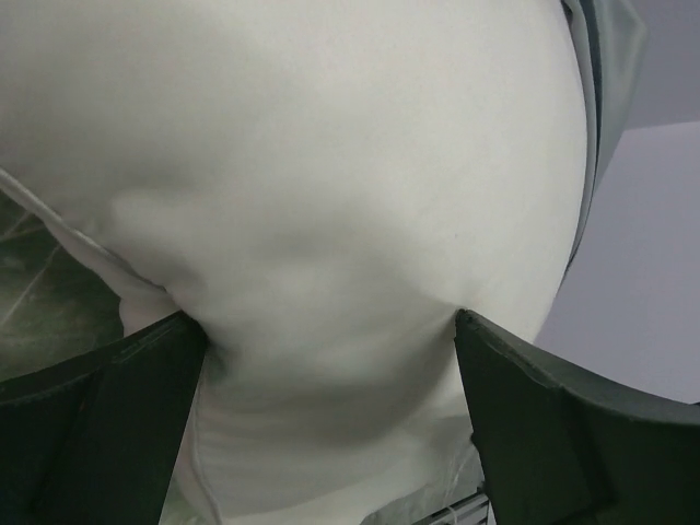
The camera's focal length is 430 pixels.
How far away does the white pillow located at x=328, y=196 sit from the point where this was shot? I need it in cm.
The depth is 11.1 centimeters.
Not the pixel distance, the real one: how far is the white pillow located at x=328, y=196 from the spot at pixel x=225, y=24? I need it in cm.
About 4.5 centimeters.
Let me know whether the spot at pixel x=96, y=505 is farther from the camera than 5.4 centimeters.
yes
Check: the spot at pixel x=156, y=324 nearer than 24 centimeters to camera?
yes
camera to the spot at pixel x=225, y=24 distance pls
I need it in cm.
Estimated at 9.2 centimeters.
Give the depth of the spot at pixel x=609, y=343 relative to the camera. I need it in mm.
Depth: 739 millimeters.
